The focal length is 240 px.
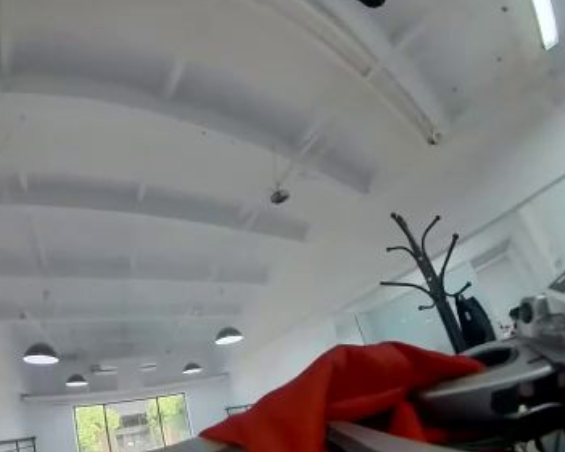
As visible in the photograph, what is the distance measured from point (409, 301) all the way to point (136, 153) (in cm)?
516.2

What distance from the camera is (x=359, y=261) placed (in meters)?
3.674

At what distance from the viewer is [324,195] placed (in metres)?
3.881

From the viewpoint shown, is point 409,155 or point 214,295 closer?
point 409,155

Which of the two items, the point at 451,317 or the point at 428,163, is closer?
the point at 451,317

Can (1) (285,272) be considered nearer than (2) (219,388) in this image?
Yes

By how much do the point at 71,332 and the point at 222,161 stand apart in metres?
5.122

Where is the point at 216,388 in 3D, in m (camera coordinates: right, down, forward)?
(-2.079, 4.786, 6.087)

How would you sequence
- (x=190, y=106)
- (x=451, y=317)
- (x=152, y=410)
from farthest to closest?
(x=152, y=410), (x=190, y=106), (x=451, y=317)

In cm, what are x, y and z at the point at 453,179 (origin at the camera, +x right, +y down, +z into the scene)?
(211.3, -69.9, 279.9)

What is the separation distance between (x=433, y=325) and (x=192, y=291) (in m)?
4.966

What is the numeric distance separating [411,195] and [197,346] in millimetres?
6604

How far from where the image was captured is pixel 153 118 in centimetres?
214.1

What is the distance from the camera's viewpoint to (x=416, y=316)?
14.046 feet

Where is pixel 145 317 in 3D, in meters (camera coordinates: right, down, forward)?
(-2.991, 1.824, 4.594)

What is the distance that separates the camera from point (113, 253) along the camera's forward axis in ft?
11.729

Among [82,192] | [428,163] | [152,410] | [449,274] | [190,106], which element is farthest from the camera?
[152,410]

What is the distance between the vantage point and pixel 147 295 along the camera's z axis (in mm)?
4412

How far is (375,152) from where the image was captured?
3346 millimetres

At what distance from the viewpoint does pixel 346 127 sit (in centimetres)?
296.9

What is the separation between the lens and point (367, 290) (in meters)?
3.467

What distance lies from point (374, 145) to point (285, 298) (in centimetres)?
320.3

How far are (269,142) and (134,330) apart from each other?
205.10 inches
